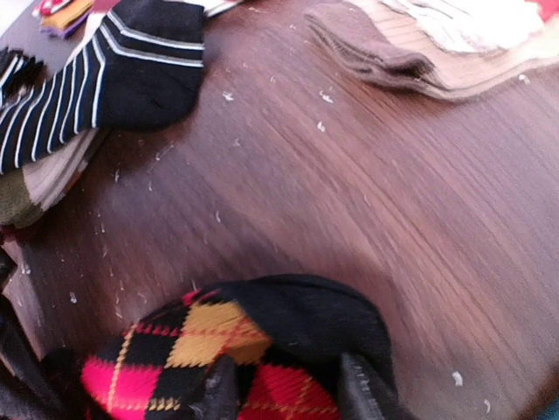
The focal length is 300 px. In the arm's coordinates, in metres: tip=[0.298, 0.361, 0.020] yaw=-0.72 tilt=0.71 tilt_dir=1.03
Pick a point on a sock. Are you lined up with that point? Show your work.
Sock: at (134, 79)
Going straight down, the gripper lands at: (288, 367)
Error right in the picture ≈ -0.072 m
Error up in the picture ≈ 0.127 m
Picture right, in the arm's axes = (cos(yaw), sin(yaw)) = (cos(-0.72), sin(-0.72)) = (0.752, -0.659)
Picture up, in the arm's axes = (-sin(yaw), cos(yaw)) = (0.659, 0.752)
Move = error right × picture right + error up × picture up = -0.072 × (0.752, -0.659) + 0.127 × (0.659, 0.752) = (0.030, 0.143) m
New position = tip + move = (0.298, 0.361) + (0.030, 0.143) = (0.328, 0.504) m
Length of the move = √(0.030² + 0.143²) = 0.146 m
Lined up (within 0.02 m)? 0.146 ≥ 0.02, so no
